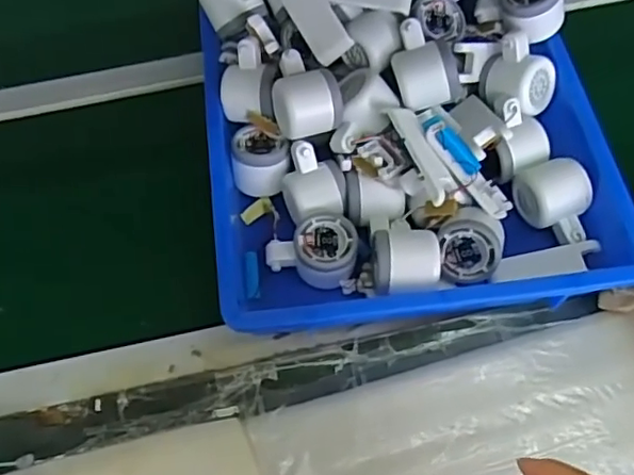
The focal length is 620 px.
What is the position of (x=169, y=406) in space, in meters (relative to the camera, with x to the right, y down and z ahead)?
(-0.132, 0.152, 0.549)

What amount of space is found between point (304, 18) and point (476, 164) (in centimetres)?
22.2

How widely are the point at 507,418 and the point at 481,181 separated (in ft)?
0.696

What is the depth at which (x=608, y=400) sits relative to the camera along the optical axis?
0.536m

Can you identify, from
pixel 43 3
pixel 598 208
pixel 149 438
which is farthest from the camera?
pixel 43 3

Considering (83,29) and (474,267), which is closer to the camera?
(474,267)

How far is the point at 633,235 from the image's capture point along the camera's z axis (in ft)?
1.799

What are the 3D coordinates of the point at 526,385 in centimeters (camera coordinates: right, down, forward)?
(18.3, 12.9, 54.9)

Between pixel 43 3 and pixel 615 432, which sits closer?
pixel 615 432

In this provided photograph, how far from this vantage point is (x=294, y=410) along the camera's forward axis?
0.537 meters

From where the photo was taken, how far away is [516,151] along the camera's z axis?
1.968ft

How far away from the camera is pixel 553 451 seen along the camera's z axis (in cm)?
52.7

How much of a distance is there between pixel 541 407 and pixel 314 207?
0.265 meters

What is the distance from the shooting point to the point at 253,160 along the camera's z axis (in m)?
0.597

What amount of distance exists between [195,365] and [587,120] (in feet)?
1.417

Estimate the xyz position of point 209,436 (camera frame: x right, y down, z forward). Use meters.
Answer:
(-0.092, 0.169, 0.522)

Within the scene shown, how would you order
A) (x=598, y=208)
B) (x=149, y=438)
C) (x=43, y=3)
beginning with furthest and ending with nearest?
(x=43, y=3), (x=598, y=208), (x=149, y=438)

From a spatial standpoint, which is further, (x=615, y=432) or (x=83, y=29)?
(x=83, y=29)

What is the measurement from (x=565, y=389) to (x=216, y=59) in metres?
0.458

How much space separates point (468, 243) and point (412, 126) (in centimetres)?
11.9

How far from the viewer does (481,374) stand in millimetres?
554

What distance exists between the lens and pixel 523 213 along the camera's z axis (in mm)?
611

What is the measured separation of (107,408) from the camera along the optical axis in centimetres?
54.3
